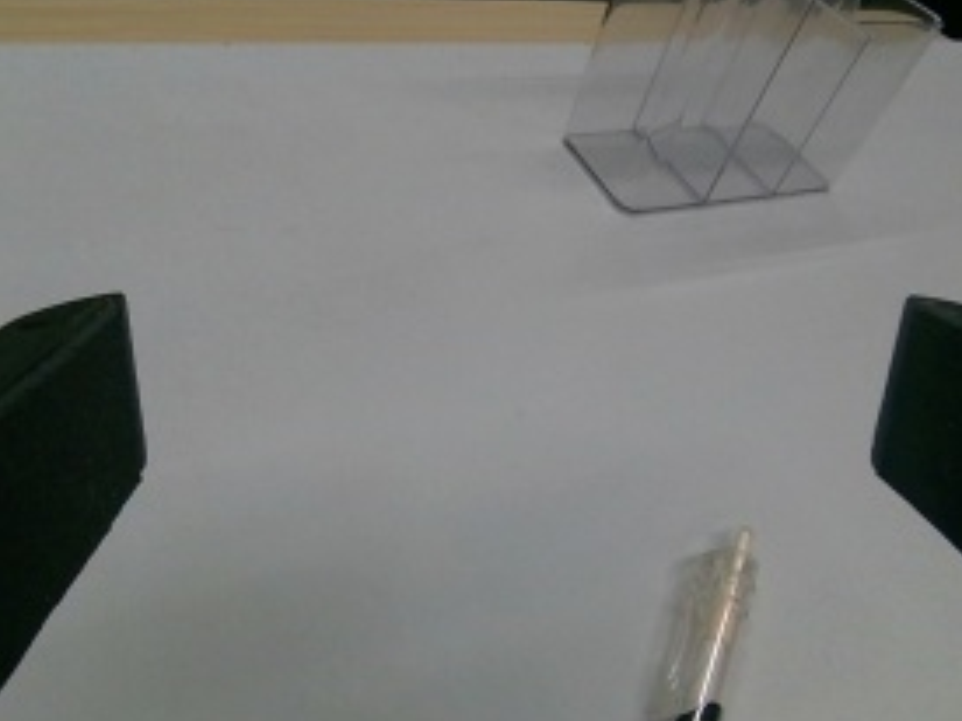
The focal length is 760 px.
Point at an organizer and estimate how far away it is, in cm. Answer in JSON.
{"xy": [760, 47], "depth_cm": 27.9}
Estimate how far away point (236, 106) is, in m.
0.316
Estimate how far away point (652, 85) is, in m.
0.294
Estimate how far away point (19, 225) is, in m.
0.244
